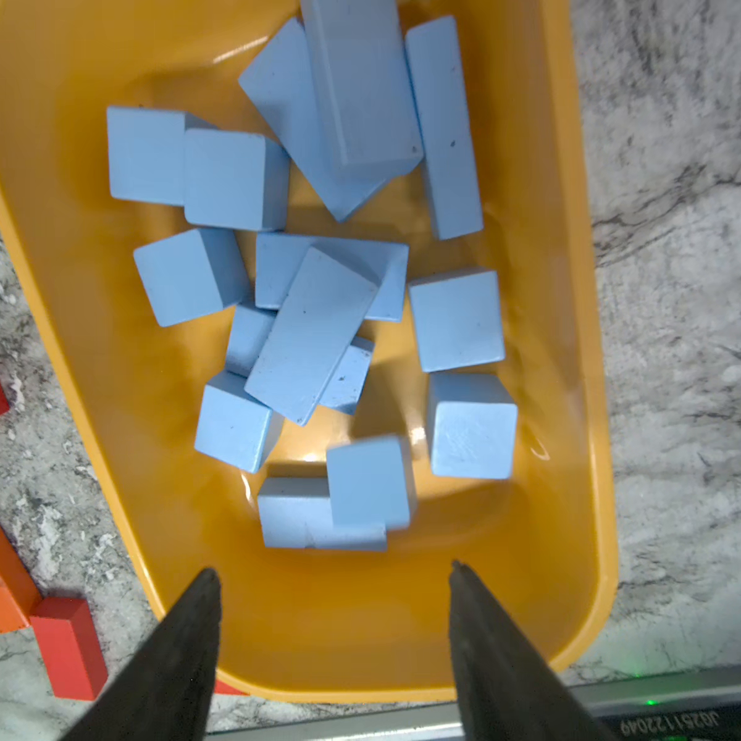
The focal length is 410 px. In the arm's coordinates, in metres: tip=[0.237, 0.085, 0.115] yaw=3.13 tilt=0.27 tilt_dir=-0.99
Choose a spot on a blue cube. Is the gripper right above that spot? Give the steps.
Blue cube: pixel (238, 165)
Going straight down, the gripper lands at: (371, 434)
Error right in the picture ≈ -0.047 m
Error up in the picture ≈ 0.098 m
Picture right, in the arm's axes = (cos(yaw), sin(yaw)) = (cos(3.13), sin(3.13)) = (-1.000, 0.012)
Picture up, in the arm's axes = (-sin(yaw), cos(yaw)) = (-0.012, -1.000)
Move = error right * picture right + error up * picture up = -0.047 * (-1.000, 0.012) + 0.098 * (-0.012, -1.000) = (0.046, -0.099) m
Target = tip + move = (0.237, 0.085) + (0.046, -0.099) = (0.283, -0.014) m
Distance to move = sqrt(0.046^2 + (-0.099)^2) = 0.109 m
Lined up (within 0.02 m)? 0.109 >= 0.02, so no
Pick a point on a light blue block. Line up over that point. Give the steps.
Light blue block: pixel (192, 271)
Going straight down, the gripper lands at: (371, 434)
Error right in the picture ≈ -0.069 m
Error up in the picture ≈ 0.064 m
Picture right, in the arm's axes = (cos(yaw), sin(yaw)) = (cos(3.13), sin(3.13)) = (-1.000, 0.012)
Picture up, in the arm's axes = (-sin(yaw), cos(yaw)) = (-0.012, -1.000)
Move = error right * picture right + error up * picture up = -0.069 * (-1.000, 0.012) + 0.064 * (-0.012, -1.000) = (0.068, -0.065) m
Target = tip + move = (0.237, 0.085) + (0.068, -0.065) = (0.305, 0.020) m
Distance to move = sqrt(0.068^2 + (-0.065)^2) = 0.094 m
Lined up to begin with (within 0.02 m)? 0.094 >= 0.02, so no
